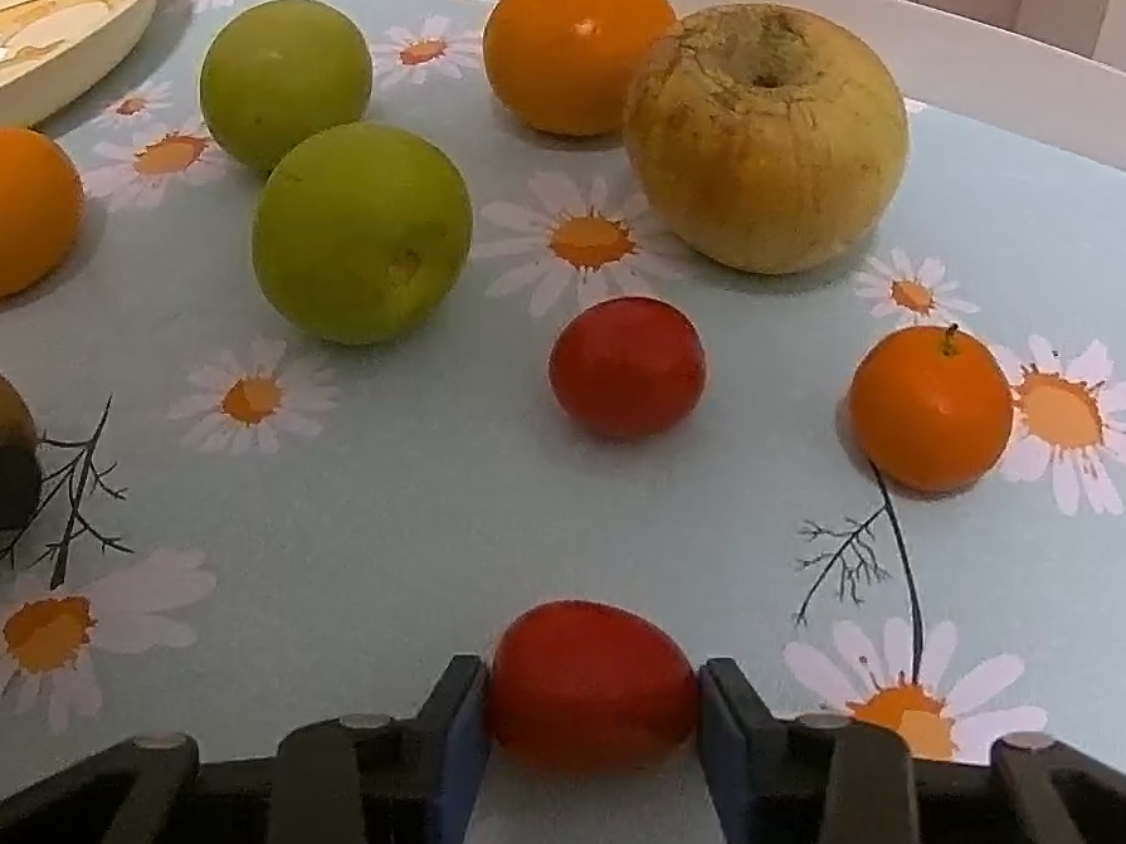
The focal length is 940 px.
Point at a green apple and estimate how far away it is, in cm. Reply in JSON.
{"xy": [360, 227], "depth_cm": 19.6}
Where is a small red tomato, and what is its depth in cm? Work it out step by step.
Location: (625, 367)
Opposite edges: (553, 393), (700, 344)
Apparent size = √((700 − 553)² + (393 − 344)²) = 155 px
True size ≈ 3.3 cm
Depth = focal length × true size ÷ apparent size = 940 × 3.3 ÷ 155 = 20.0 cm
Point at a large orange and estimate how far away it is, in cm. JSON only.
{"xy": [570, 33], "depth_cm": 25.9}
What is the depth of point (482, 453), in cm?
20.7
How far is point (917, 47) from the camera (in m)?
0.29
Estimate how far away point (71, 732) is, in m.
0.16
